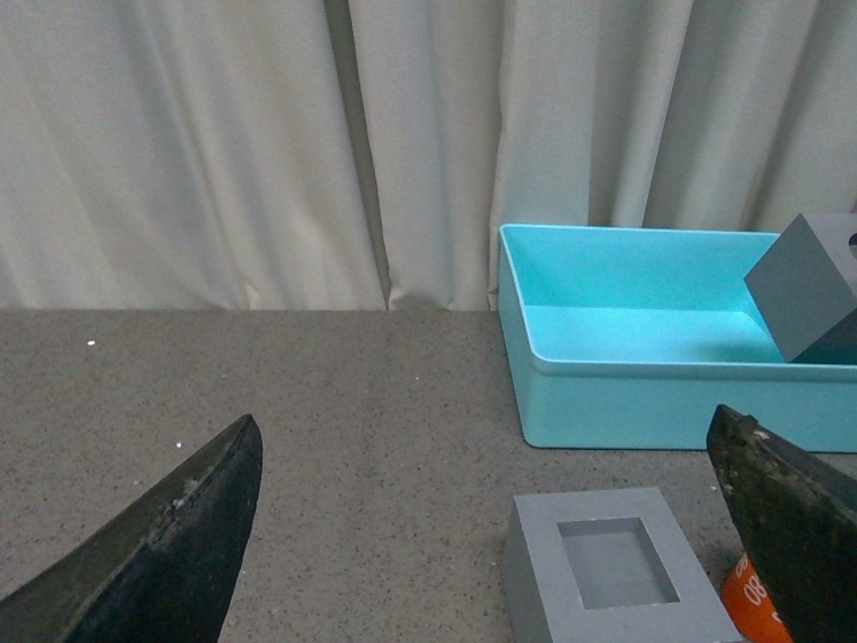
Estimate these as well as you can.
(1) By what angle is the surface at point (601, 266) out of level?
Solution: 90°
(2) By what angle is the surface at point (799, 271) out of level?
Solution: 81°
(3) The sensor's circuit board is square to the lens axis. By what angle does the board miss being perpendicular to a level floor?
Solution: 33°
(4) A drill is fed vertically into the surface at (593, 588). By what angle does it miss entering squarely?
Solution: 6°
